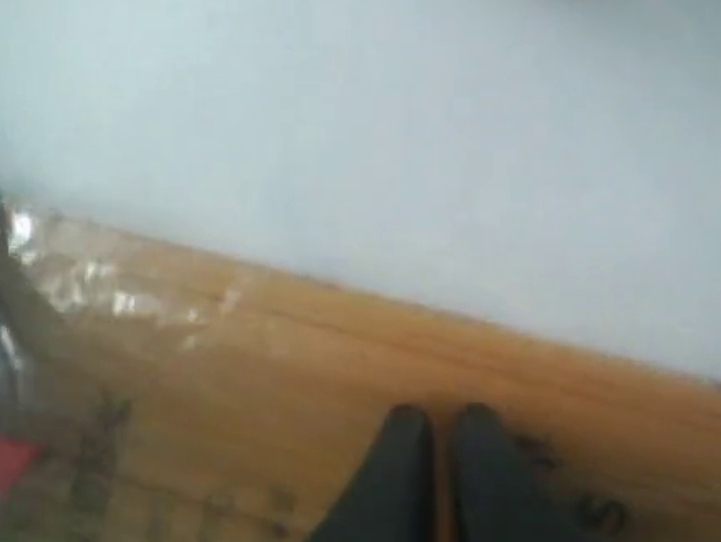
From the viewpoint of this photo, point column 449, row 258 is 0.135 meters away.
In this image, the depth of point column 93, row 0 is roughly 0.144 meters.
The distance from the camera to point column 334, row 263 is 0.137 meters.
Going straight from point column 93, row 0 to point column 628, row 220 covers 0.097 meters.
